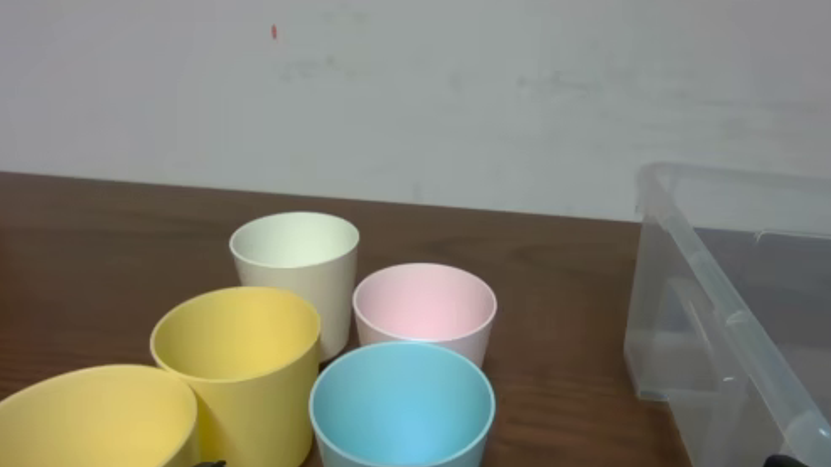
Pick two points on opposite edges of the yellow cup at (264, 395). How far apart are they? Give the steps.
Real size ≈ 10.6 cm
Edge pixels: (214, 291), (298, 464)
Size in pixels = sqrt((298 - 214)^2 + (464 - 291)^2) = 192 px
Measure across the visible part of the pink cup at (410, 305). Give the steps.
Real size ≈ 8.5 cm
Edge pixels: (355, 296), (492, 320)
Size in pixels = sqrt((492 - 355)^2 + (320 - 296)^2) = 139 px
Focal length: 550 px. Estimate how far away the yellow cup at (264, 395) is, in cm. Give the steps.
Depth = focal length * real size / size in pixels = 550 * 10.6 / 192 = 30.4 cm
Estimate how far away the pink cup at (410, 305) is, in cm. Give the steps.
Depth = focal length * real size / size in pixels = 550 * 8.5 / 139 = 33.6 cm
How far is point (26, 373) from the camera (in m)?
0.338
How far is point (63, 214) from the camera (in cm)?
52.0
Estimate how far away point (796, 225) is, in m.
0.369
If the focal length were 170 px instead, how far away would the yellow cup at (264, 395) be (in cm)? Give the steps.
Depth = focal length * real size / size in pixels = 170 * 10.6 / 192 = 9.4 cm
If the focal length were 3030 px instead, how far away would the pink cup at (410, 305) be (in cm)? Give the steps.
Depth = focal length * real size / size in pixels = 3030 * 8.5 / 139 = 185.3 cm
